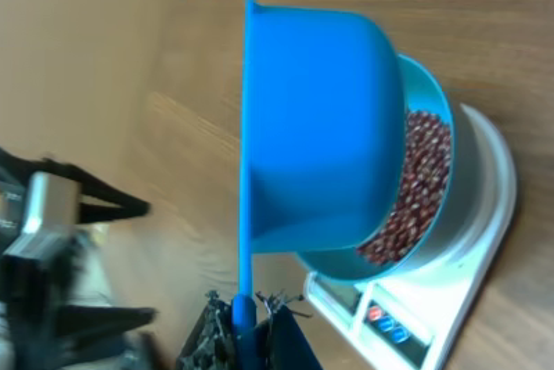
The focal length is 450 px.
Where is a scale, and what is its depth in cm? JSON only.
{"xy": [398, 315], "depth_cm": 35.7}
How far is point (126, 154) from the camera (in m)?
1.079
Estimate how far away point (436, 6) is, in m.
0.426
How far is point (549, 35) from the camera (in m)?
0.333
